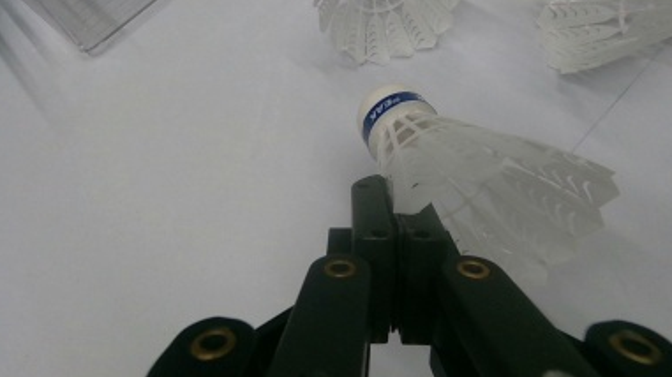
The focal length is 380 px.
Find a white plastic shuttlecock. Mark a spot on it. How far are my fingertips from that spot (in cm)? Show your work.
Where the fingertips would meet: at (384, 221), depth ~ 11.2 cm
White plastic shuttlecock: at (387, 22), depth ~ 19.6 cm
Ahead = object depth - fingertip depth = 19.6 - 11.2 = 8.4 cm
Right of the fingertips ~ 0.8 cm
Down from the fingertips ~ -9.7 cm
Straight-line distance = sqrt(ahead**2 + right**2 + down**2) = sqrt(8.4**2 + 0.8**2 + (-9.7)**2) = 12.9 cm
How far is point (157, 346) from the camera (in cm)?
15.2
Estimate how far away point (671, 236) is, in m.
0.133
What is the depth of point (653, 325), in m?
0.124
